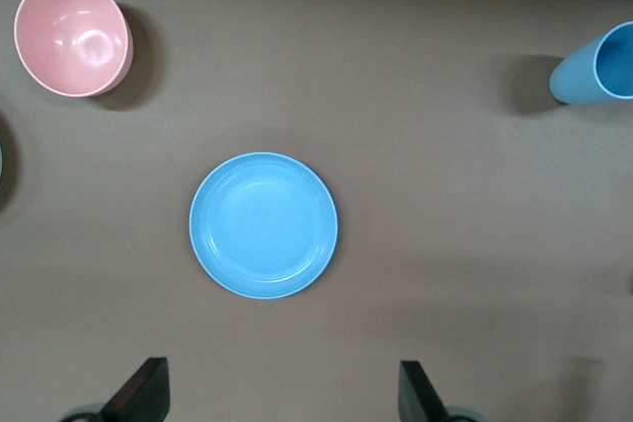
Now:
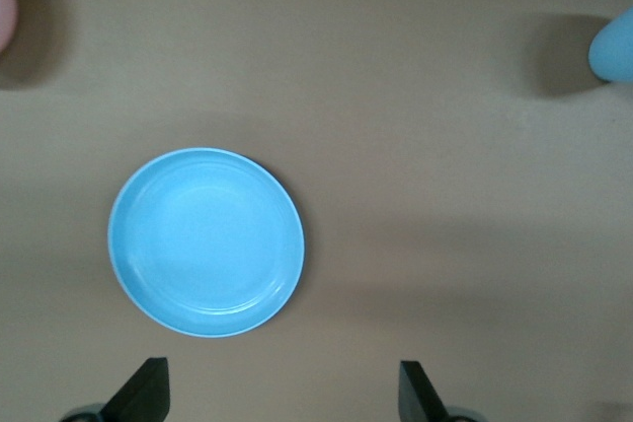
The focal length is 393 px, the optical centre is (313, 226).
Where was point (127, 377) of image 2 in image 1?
[193, 335]
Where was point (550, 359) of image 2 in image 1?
[531, 320]
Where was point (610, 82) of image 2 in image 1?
[567, 104]
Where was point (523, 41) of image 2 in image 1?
[500, 73]
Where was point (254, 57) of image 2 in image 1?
[301, 86]
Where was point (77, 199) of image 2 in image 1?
[163, 192]
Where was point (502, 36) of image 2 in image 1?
[485, 70]
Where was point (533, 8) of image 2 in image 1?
[506, 50]
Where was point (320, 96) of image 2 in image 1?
[349, 114]
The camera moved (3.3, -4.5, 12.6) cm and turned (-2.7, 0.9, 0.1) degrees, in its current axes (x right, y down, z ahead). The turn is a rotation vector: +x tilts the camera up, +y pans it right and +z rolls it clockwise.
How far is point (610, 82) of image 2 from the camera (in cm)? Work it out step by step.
Same point in image 1: (567, 104)
Lens distortion: small
Without the rotation = (567, 104) rotated by (2.7, -0.9, -0.1) degrees = (562, 84)
Parallax in x = 562 - 610 = -48 px
Pixels from centre = 562 - 313 = 249 px
Depth = (focal length * move right - pixels from centre * move ahead) / parallax = (393 * 3.3 - 249 * 12.6) / (-48) = (1296.9 - 3137.4) / (-48) = -1840.5 / (-48) = 38.3 cm
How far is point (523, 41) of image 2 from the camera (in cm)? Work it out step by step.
Same point in image 1: (500, 73)
Lens distortion: small
Without the rotation = (500, 73) rotated by (2.7, -0.9, -0.1) degrees = (496, 52)
Parallax in x = 496 - 523 = -27 px
Pixels from centre = 496 - 313 = 183 px
Depth = (focal length * move right - pixels from centre * move ahead) / parallax = (393 * 3.3 - 183 * 12.6) / (-27) = (1296.9 - 2305.8) / (-27) = -1008.9 / (-27) = 37.4 cm
